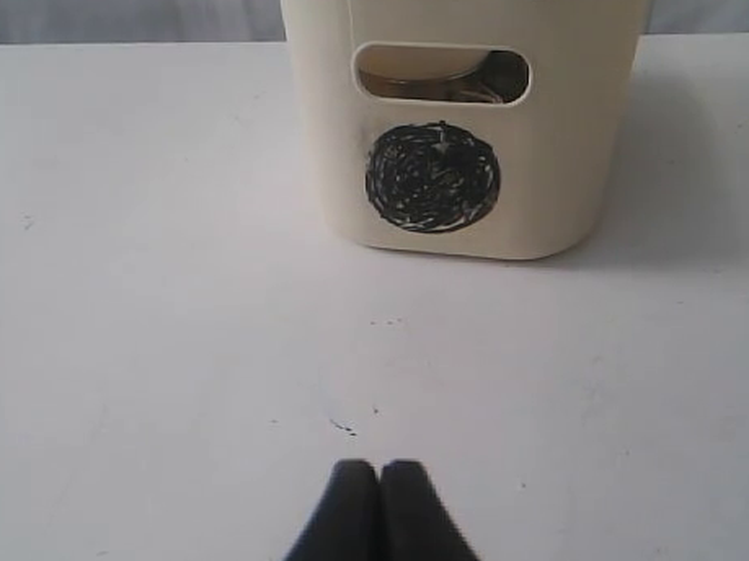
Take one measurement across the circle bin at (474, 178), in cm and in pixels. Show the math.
Real span ≈ 15.2 cm
Edge pixels: (299, 104), (622, 104)
Span in the image = 622 − 299 = 323 px
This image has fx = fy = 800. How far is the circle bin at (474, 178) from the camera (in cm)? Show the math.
Depth = focal length × real span ÷ span in the image = 800 × 15.2 ÷ 323 = 37.6 cm
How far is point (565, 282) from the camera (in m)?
0.406
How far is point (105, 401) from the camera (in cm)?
35.4
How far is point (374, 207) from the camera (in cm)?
41.3
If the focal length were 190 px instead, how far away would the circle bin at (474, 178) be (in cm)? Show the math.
Depth = focal length × real span ÷ span in the image = 190 × 15.2 ÷ 323 = 8.9 cm
